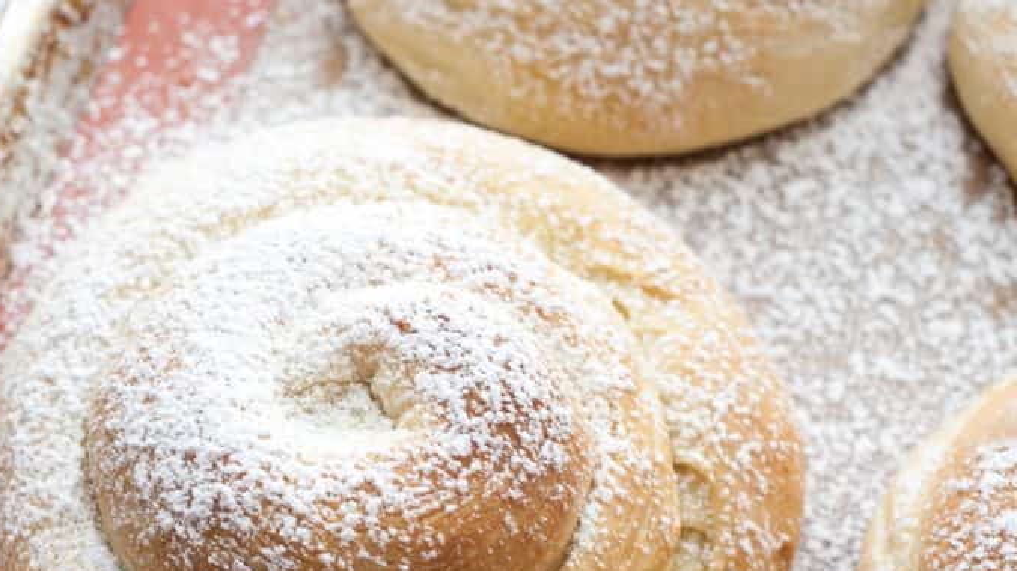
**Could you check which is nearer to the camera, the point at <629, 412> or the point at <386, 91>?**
The point at <629, 412>.

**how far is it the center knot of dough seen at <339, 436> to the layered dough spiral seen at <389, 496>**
Approx. 0.016 m.

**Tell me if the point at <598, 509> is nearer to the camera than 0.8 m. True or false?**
True.

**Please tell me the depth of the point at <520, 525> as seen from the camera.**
Approx. 0.391 m.

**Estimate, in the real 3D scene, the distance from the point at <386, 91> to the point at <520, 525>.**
Approx. 0.127 m.

